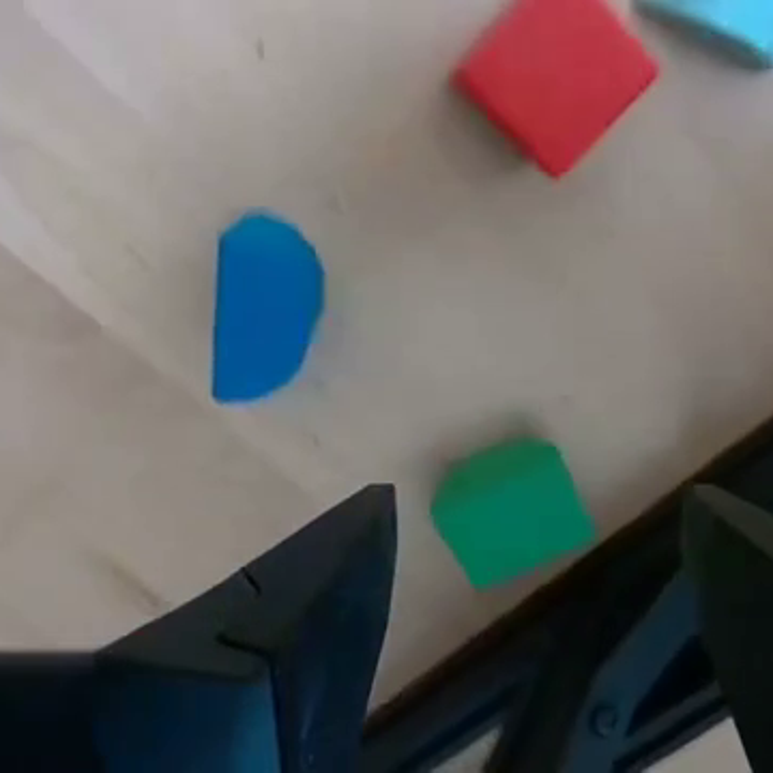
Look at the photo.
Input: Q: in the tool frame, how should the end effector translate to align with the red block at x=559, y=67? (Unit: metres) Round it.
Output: 0.01 m right, then 0.07 m up.
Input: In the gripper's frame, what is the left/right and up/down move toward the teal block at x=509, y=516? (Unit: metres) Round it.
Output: 0.00 m left, then 0.04 m down.
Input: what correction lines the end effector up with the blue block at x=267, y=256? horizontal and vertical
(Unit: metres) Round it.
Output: 0.05 m left, then 0.03 m up.
